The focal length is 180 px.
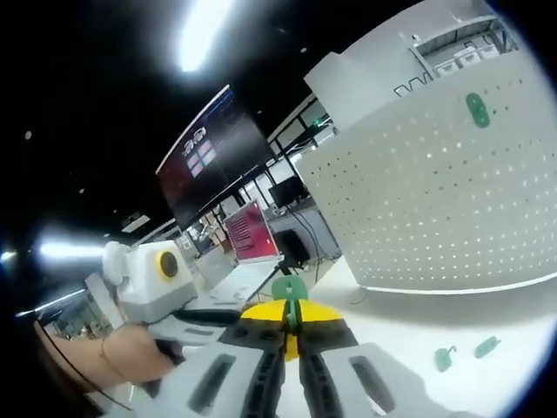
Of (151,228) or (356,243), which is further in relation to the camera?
(151,228)

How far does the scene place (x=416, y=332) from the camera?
0.229m

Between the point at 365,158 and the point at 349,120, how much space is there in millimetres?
2668

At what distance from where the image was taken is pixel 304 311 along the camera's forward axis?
3.47 inches

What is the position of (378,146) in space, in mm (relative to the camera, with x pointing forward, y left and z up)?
(250, -137, 105)

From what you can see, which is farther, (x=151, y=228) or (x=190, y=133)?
(x=151, y=228)

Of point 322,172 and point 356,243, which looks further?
point 356,243

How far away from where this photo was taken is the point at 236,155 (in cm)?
58.6

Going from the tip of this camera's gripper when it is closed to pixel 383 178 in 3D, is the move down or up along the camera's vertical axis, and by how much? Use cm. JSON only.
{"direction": "up", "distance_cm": 11.3}

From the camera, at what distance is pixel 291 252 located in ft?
9.038

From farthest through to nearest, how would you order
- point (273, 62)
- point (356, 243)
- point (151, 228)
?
1. point (151, 228)
2. point (273, 62)
3. point (356, 243)

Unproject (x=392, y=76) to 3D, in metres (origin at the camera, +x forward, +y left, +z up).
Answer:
(1.684, -1.406, 1.881)

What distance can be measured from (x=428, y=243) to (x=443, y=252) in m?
0.035

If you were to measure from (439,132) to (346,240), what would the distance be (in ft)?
0.995

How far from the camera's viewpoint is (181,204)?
29.26 inches

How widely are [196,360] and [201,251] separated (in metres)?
5.306

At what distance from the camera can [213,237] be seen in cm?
456.5

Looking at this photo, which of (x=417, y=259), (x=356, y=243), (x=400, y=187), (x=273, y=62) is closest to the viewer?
(x=400, y=187)

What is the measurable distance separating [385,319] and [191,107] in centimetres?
295.0

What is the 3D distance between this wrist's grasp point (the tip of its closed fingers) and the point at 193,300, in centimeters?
11.4

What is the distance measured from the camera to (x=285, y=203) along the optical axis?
3018mm

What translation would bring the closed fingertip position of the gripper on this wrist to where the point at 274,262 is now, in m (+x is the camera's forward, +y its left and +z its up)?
(0.554, 0.068, -0.128)

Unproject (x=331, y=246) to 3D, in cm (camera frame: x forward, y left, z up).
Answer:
(260.2, -60.0, -46.1)

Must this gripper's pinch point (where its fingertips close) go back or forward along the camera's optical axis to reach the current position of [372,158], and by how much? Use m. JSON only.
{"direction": "forward", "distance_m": 0.141}

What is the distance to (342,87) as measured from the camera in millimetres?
2234

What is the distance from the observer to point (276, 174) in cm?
544.8

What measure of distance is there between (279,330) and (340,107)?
3003 mm
